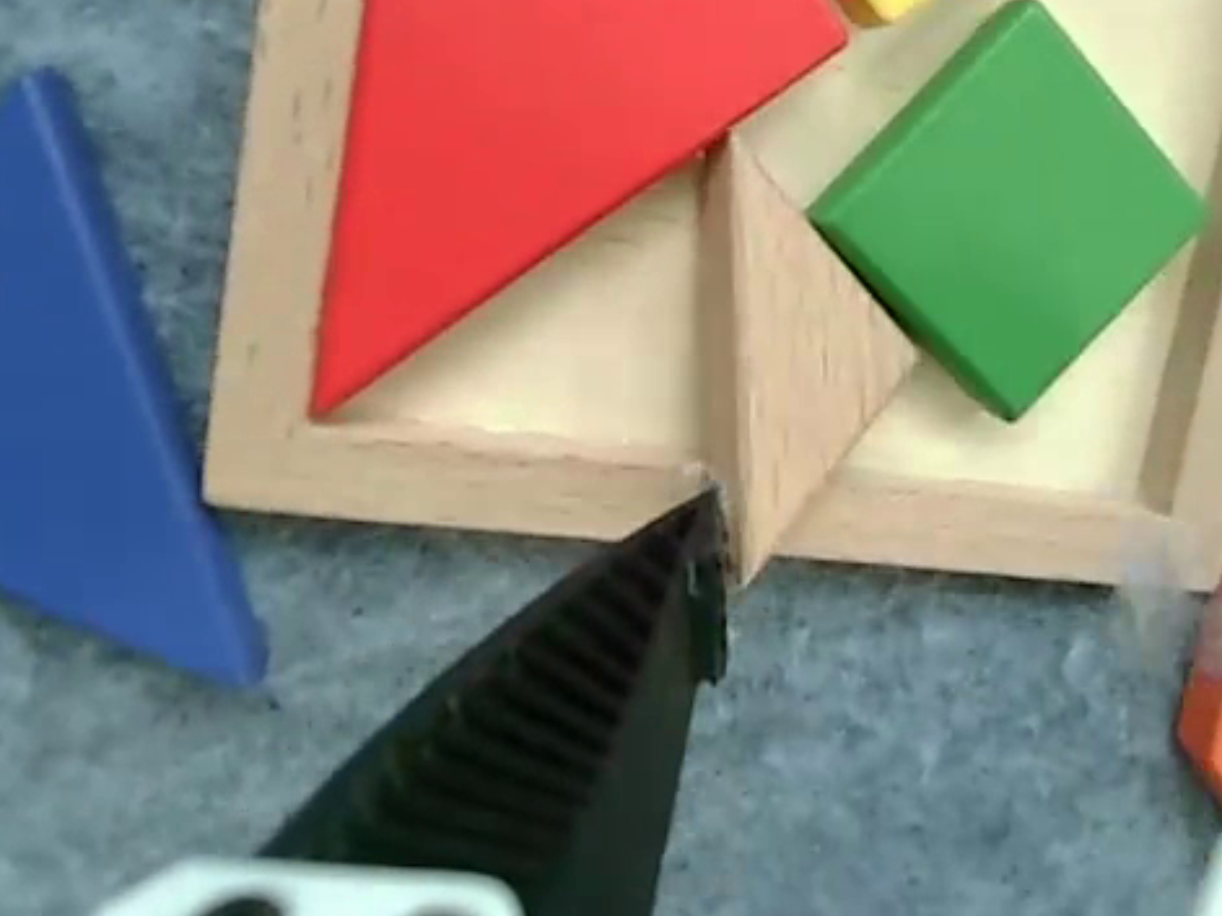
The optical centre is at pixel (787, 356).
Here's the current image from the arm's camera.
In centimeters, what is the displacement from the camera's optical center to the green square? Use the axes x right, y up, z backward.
(2.6, 1.7, -13.4)

